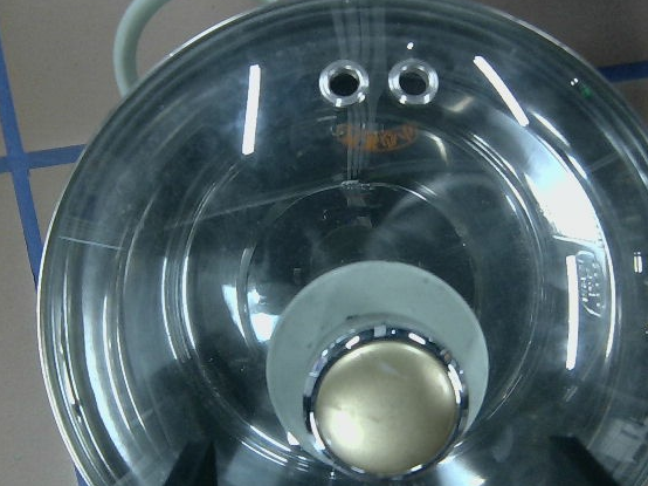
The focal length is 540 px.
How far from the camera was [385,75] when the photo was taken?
19.4 centimetres

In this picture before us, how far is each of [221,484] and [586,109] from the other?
20.8 cm

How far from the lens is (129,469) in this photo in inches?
8.15

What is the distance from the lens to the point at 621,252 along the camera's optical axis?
0.199 metres

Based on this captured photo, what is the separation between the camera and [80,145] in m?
0.330

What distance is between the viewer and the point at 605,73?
315 millimetres

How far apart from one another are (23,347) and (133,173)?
0.693ft

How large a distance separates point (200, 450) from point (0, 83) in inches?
11.37

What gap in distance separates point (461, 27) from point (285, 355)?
4.71 inches

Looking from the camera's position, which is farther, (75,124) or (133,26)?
(75,124)

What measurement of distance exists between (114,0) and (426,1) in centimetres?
22.3

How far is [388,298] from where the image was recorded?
0.153 m

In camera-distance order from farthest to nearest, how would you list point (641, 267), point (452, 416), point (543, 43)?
point (641, 267) > point (543, 43) > point (452, 416)

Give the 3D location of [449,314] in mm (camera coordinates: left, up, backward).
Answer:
(-37, -21, -158)

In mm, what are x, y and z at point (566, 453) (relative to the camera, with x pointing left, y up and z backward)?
(-60, -52, -131)

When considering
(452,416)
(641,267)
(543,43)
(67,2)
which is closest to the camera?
(452,416)

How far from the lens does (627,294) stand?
20.2 cm

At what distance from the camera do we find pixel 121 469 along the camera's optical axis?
0.205 m

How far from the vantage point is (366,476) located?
0.143m

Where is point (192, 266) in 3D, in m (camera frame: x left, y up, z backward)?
(0.059, -0.010, -0.243)

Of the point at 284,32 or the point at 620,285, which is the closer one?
the point at 284,32

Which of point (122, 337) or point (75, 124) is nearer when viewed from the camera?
point (122, 337)

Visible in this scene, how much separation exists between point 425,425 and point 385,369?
0.018 m
